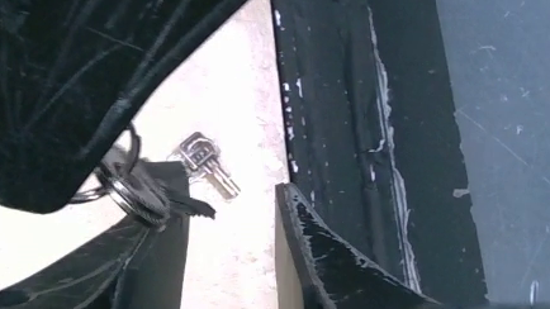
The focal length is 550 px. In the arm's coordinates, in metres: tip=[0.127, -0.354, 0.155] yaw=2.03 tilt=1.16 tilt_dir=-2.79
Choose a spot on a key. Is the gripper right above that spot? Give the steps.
Key: at (197, 152)
Where the gripper would land: (173, 232)
Gap right in the picture ≈ 0.011 m
Gap up in the picture ≈ 0.043 m
Picture right, in the arm's axes = (cos(yaw), sin(yaw)) = (cos(2.03), sin(2.03)) = (-0.443, 0.896)
Picture up, in the arm's axes = (-sin(yaw), cos(yaw)) = (-0.896, -0.443)
Move = gap right × picture right + gap up × picture up = 0.011 × (-0.443, 0.896) + 0.043 × (-0.896, -0.443) = (-0.043, -0.009) m
New position = tip + move = (0.127, -0.354) + (-0.043, -0.009) = (0.084, -0.363) m
Distance to move = √((-0.043)² + (-0.009)²) = 0.044 m
Lined up (within 0.02 m)? 0.044 ≥ 0.02, so no
